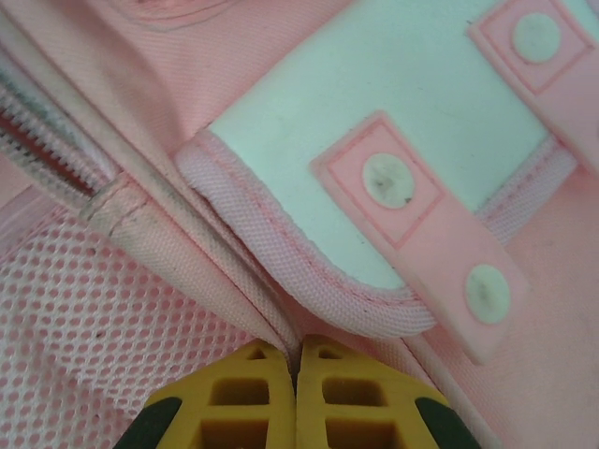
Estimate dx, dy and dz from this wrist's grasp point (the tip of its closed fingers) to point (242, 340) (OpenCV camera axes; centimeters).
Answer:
(-1.5, -0.2, 0.4)

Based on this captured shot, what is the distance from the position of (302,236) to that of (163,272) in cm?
2.9

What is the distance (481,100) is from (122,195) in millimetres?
81

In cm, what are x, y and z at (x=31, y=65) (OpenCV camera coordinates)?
(-5.0, -3.0, 6.9)

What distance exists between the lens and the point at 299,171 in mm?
73

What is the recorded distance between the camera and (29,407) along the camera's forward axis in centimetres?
8.8

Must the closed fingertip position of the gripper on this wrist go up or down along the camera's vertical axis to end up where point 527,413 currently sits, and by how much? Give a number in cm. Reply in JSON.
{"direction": "down", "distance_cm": 2.2}

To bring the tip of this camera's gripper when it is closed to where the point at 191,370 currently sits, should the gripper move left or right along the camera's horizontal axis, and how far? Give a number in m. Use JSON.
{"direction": "left", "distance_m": 0.029}

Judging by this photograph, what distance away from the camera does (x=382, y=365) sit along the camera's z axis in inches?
2.96

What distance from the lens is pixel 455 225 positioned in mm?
78

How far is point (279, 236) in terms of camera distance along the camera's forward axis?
0.071m

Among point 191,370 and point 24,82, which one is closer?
point 24,82

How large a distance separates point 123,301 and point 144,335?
0.40 inches

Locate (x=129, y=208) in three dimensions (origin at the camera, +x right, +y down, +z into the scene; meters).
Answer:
(-0.032, -0.003, 0.071)

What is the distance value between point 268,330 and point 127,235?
34 mm

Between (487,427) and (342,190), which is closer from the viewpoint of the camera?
(342,190)

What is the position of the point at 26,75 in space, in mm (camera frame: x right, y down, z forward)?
(-51, -28, 69)

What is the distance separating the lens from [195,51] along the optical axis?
9.0cm

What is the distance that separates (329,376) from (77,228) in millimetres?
71

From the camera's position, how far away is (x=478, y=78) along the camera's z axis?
8.6cm

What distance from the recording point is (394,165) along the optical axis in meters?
0.077

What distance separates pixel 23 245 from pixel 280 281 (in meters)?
0.065

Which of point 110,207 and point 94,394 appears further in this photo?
point 94,394

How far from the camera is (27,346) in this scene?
88 mm

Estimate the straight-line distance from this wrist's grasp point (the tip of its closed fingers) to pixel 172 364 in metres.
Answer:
0.033
